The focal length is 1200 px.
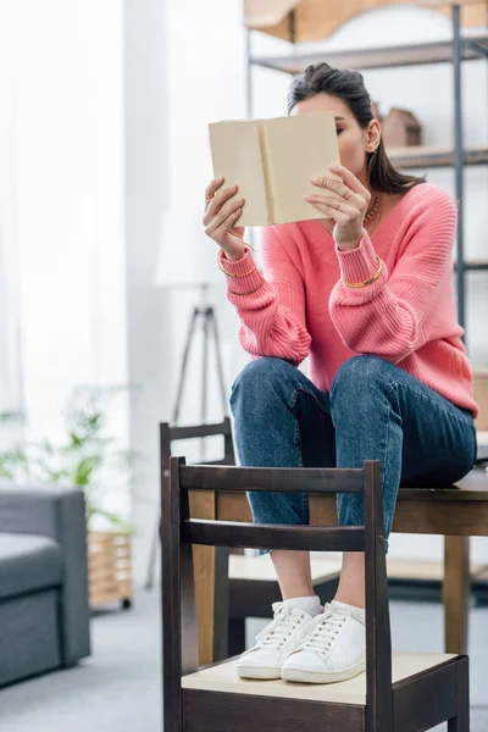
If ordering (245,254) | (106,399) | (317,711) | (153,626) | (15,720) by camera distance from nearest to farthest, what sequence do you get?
(317,711), (245,254), (15,720), (153,626), (106,399)

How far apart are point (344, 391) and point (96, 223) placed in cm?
309

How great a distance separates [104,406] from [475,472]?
265 cm

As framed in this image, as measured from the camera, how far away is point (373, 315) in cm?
187

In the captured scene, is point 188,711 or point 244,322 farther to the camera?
point 244,322

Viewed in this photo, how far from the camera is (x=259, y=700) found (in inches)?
65.9

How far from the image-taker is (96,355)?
474 cm

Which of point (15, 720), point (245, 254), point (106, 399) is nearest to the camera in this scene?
point (245, 254)

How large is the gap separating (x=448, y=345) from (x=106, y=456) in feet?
8.73

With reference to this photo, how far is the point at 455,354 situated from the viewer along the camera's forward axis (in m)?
2.11

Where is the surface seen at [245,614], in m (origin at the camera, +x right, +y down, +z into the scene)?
(0.00, 0.54, 2.60)

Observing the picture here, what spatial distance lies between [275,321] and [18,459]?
93.0 inches

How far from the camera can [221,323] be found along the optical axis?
4.80 metres

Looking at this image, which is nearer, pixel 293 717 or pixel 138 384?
pixel 293 717

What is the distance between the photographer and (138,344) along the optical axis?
4.78 m

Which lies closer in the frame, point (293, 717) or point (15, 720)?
point (293, 717)

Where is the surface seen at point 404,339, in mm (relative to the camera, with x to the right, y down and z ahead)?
(253, -41, 1889)

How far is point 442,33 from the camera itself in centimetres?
438

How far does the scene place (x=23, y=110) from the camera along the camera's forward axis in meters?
4.62

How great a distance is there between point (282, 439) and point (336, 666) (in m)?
0.38

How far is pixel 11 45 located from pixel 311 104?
2.81 m

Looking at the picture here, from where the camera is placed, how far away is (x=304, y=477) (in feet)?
5.24

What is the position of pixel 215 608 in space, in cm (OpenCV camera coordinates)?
(-6, 49, 244)
